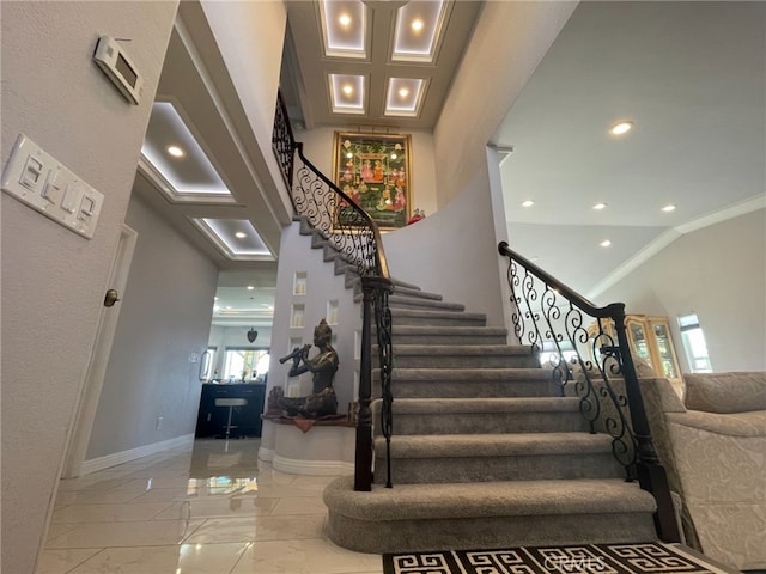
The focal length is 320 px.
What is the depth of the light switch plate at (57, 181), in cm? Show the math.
Endpoints: (8, 159), (100, 215)
Actual span ≈ 27.3 cm
Span in pixels = √((100 − 8)² + (215 − 159)²) = 108 px
Depth = focal length × actual span ÷ span in pixels = 320 × 27.3 ÷ 108 = 80.9 cm
